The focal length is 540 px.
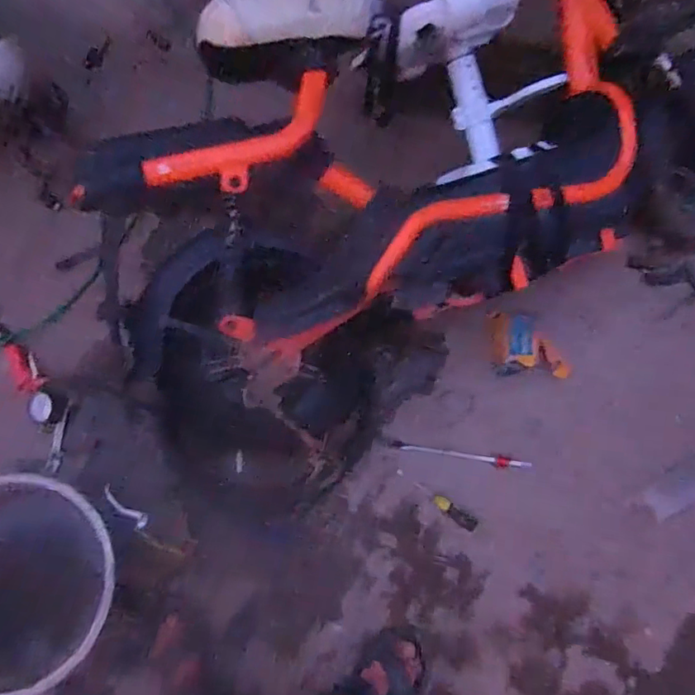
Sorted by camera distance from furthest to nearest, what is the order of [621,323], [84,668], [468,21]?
[621,323]
[84,668]
[468,21]

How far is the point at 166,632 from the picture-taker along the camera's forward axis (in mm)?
1113

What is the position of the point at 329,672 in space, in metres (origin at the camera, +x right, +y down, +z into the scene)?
(-0.034, 0.624, 1.072)

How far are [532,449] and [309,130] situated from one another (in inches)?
29.79

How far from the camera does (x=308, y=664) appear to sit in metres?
1.08

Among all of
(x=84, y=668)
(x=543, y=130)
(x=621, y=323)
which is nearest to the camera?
(x=543, y=130)

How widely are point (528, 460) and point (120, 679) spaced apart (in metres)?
0.91

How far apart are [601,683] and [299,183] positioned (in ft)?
3.48

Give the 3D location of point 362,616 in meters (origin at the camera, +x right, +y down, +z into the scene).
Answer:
(0.030, 0.534, 1.101)

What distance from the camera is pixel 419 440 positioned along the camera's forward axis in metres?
1.15

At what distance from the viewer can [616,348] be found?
128.0cm

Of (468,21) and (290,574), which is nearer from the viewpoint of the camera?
(468,21)

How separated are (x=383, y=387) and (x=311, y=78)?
23.18 inches

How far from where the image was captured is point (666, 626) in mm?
1032

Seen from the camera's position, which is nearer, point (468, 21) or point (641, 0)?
point (468, 21)

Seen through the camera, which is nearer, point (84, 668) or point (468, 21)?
point (468, 21)

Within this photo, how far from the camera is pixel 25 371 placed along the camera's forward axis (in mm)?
1214

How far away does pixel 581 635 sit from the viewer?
103.0 cm

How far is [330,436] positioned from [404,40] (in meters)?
0.74

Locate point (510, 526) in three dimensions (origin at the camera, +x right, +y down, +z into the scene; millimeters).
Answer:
(330, 361, 1105)

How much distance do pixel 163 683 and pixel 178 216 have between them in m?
0.89

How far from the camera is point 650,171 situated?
1.16 meters

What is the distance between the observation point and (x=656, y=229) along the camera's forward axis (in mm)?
1162
